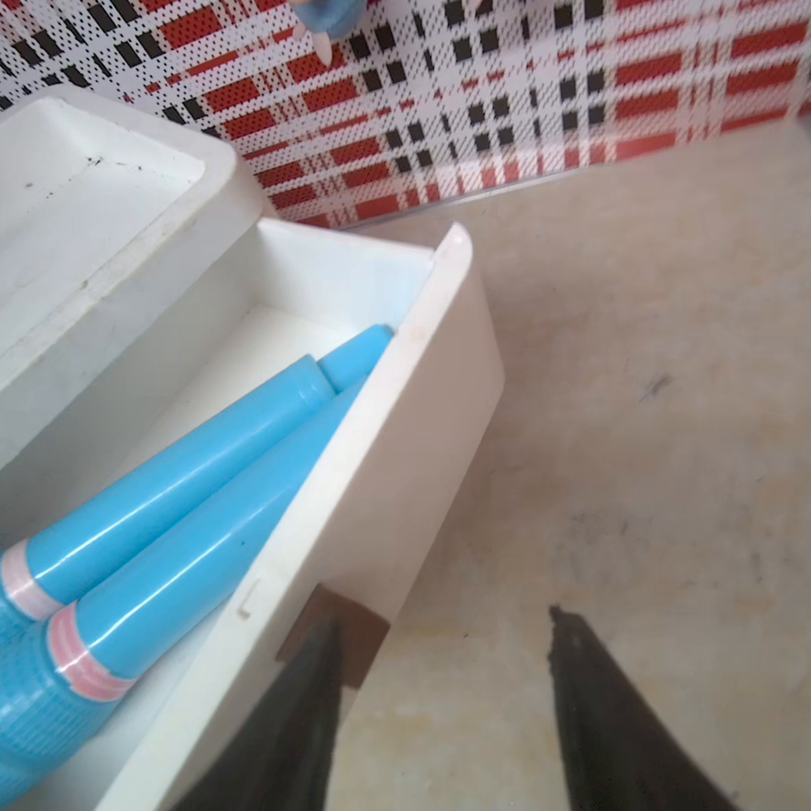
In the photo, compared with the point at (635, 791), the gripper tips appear higher.
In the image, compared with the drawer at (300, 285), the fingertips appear lower.
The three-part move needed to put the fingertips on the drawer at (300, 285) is 3 inches to the left, 1 inch up and 7 inches forward.
